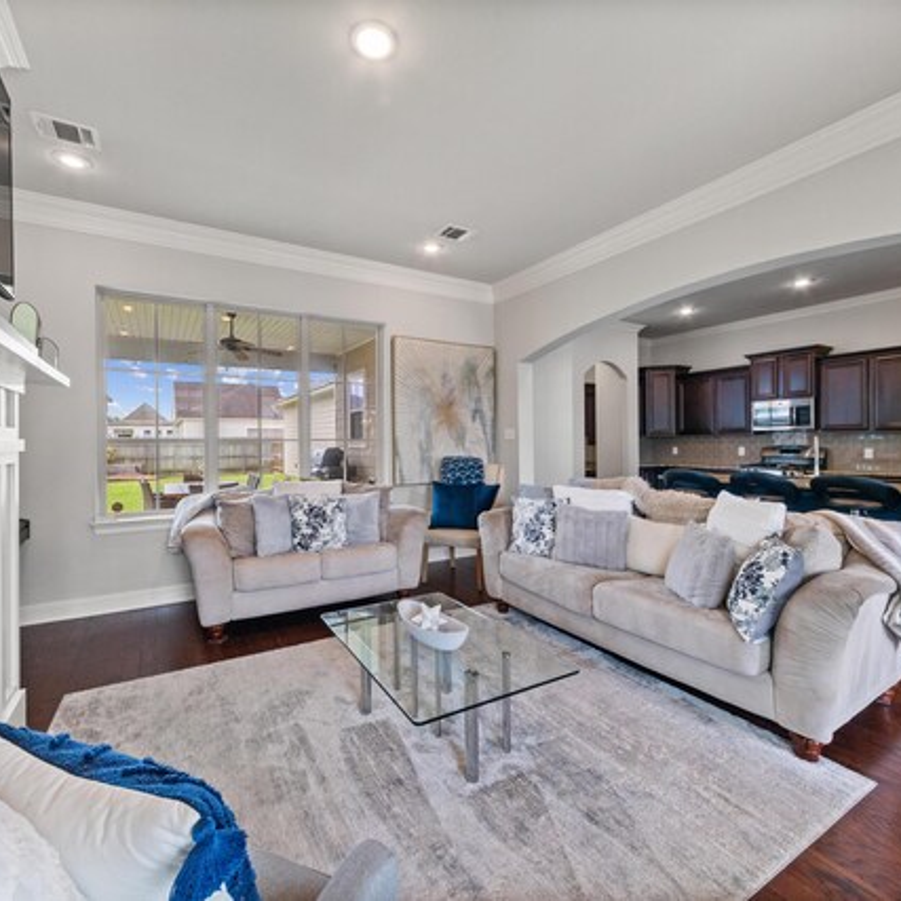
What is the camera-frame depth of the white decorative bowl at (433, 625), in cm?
201.4
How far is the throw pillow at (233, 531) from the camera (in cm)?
327.9
